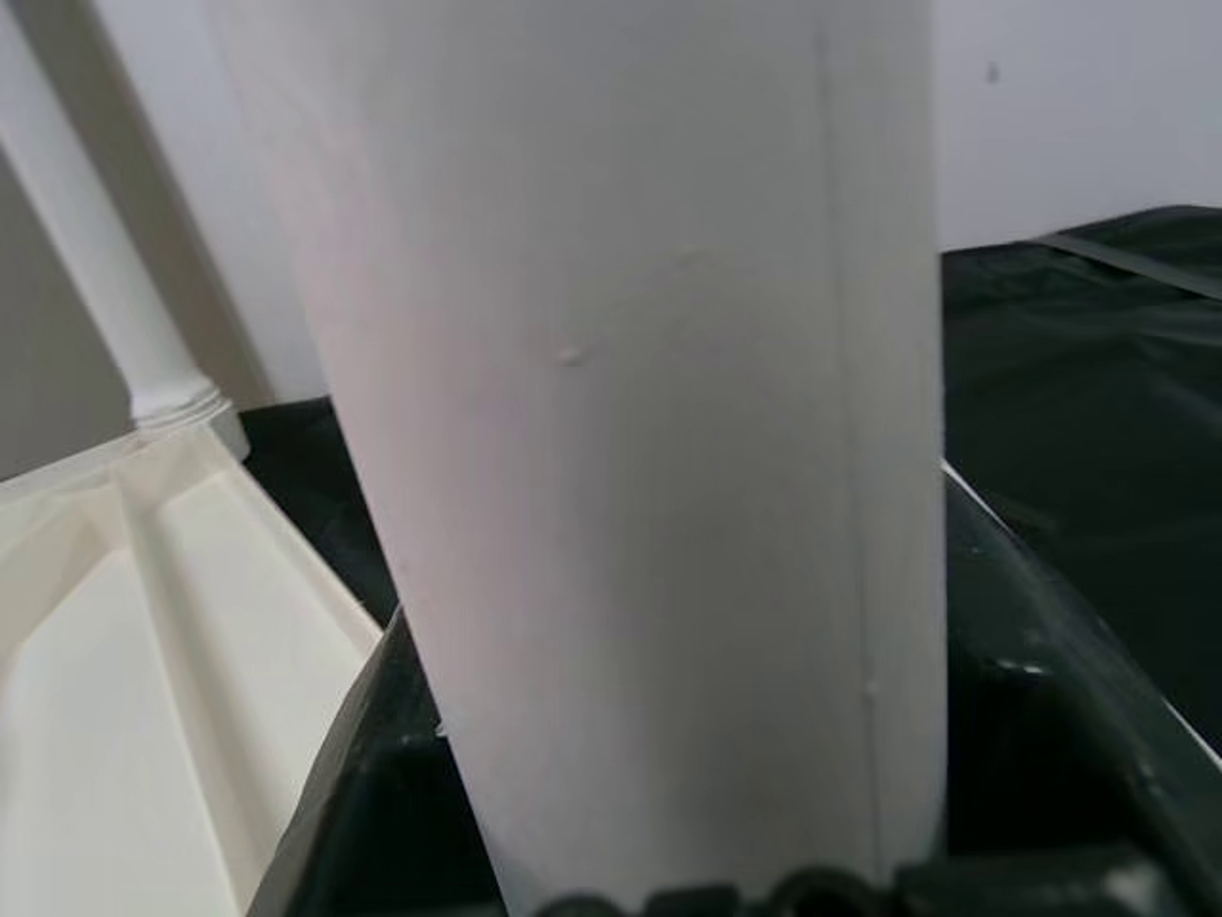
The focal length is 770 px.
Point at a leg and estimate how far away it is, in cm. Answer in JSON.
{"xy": [631, 440], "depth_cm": 5.1}
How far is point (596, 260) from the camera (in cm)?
4.7
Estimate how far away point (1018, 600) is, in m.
0.062
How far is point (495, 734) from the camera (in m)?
0.055
